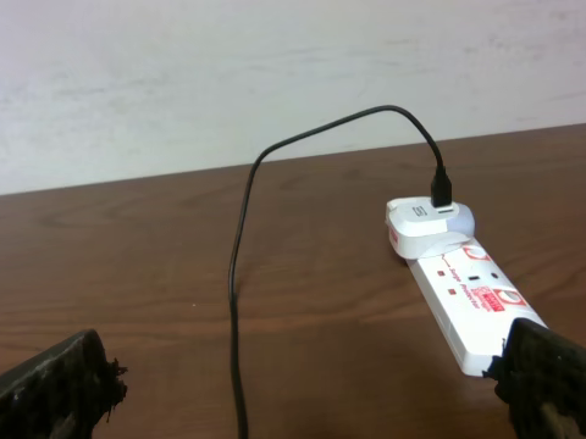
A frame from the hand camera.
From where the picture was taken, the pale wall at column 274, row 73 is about 56 cm away.
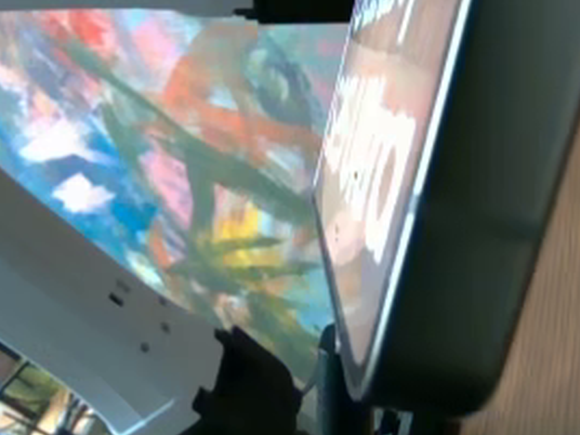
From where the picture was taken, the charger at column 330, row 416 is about 9 cm away.
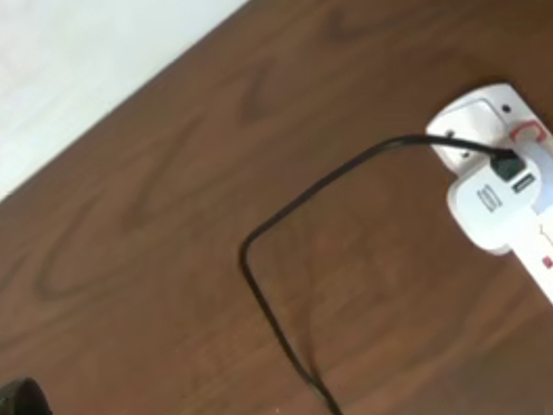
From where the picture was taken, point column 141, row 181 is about 61 cm away.
